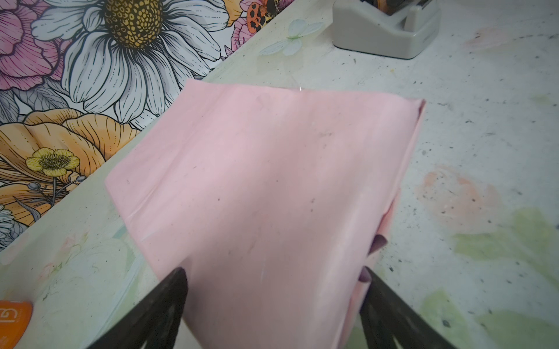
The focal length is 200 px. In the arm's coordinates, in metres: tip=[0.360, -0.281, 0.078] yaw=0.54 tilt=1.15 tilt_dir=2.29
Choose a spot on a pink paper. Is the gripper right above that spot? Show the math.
Pink paper: at (253, 197)
Spot straight below the gripper: (270, 281)
Offset right in the image ≈ -0.004 m
Offset up in the image ≈ 0.038 m
Image right, in the arm's axes = (cos(yaw), sin(yaw)) = (cos(0.54), sin(0.54)) = (0.858, 0.514)
Image up, in the arm's axes = (-sin(yaw), cos(yaw)) = (-0.514, 0.858)
Move = offset right · image right + offset up · image up = -0.004 · (0.858, 0.514) + 0.038 · (-0.514, 0.858) = (-0.023, 0.031) m
New position = tip + move = (0.360, -0.281) + (-0.023, 0.031) = (0.337, -0.250) m
Length of the move = √((-0.023)² + 0.031²) = 0.039 m
Lined up (within 0.02 m)? 0.039 ≥ 0.02, so no
